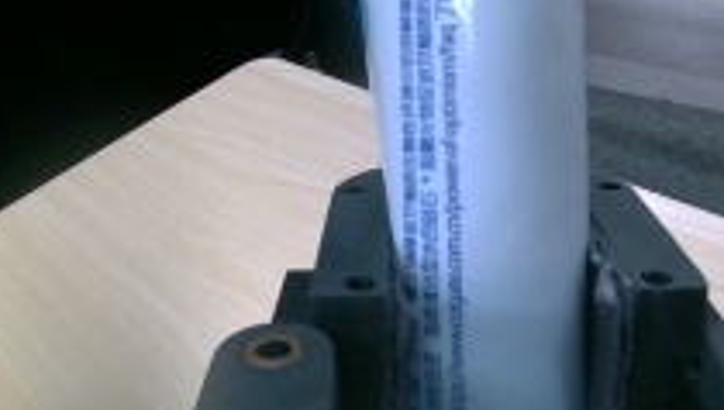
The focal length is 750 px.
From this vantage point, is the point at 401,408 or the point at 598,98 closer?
the point at 401,408

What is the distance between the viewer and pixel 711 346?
0.07m

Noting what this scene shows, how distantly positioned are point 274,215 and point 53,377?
0.16 m

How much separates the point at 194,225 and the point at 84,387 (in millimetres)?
127

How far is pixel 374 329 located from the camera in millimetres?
78

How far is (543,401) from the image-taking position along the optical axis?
84 millimetres

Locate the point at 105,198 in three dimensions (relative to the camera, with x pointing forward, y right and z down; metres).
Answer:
(0.545, -0.182, -0.005)

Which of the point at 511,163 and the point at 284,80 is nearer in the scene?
the point at 511,163

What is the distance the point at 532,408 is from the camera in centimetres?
8.4

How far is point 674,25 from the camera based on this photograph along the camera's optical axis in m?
1.59

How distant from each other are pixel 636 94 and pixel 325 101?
1.30m

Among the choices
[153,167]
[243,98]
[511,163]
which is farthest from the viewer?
[243,98]

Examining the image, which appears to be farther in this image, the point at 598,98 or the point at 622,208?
the point at 598,98

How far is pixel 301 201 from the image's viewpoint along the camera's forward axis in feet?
1.61

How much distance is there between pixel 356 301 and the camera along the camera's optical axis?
0.254ft

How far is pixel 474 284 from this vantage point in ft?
0.27

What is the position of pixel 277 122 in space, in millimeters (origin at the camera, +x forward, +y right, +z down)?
(572, -63, -63)

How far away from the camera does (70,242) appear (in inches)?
20.20

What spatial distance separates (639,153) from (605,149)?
0.07 metres

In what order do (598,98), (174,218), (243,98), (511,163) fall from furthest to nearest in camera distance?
(598,98), (243,98), (174,218), (511,163)

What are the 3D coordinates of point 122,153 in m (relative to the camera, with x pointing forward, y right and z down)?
(0.590, -0.184, -0.040)

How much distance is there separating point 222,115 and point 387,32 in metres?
0.53

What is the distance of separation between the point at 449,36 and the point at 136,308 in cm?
40.1
